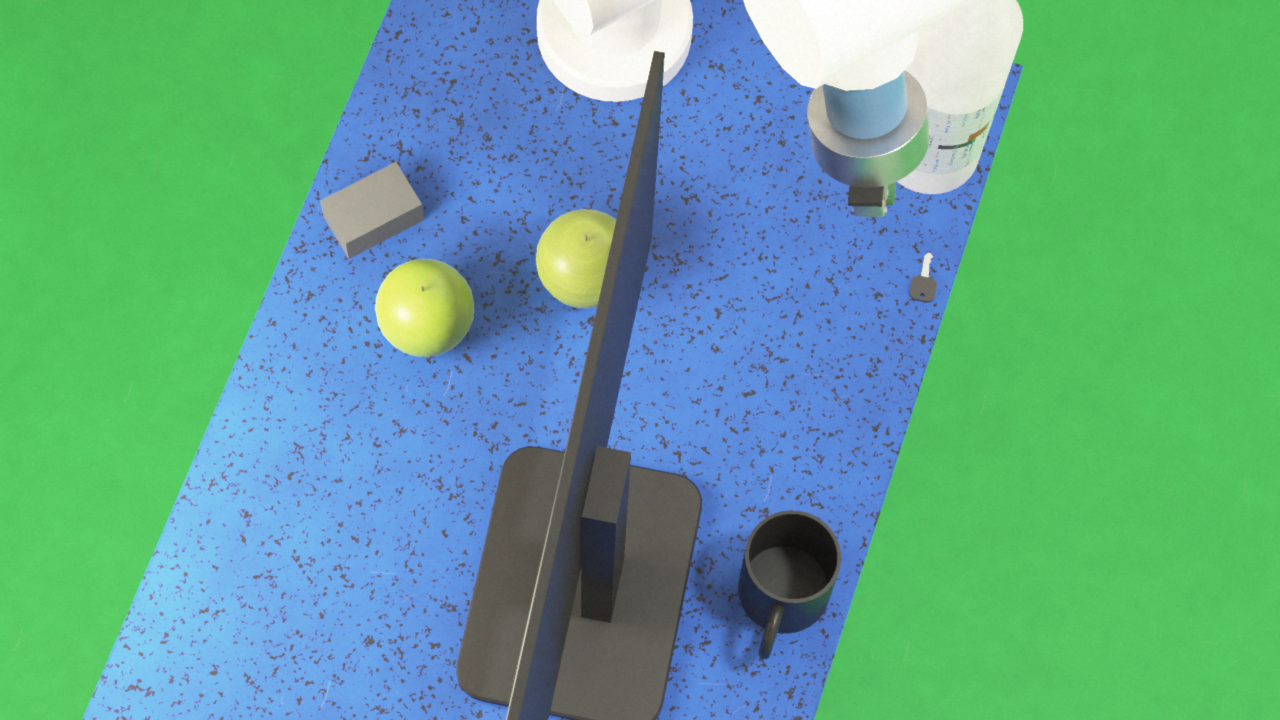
The scene depth at the surface at (136, 86) is 2.94 meters.
The range from the camera to the monitor located at (588, 525) is 1.82 meters.
From the look of it, the block located at (372, 210) is 2.16 meters from the camera.
Straight-line distance, the block located at (372, 210) to the key located at (923, 283): 0.48 meters.
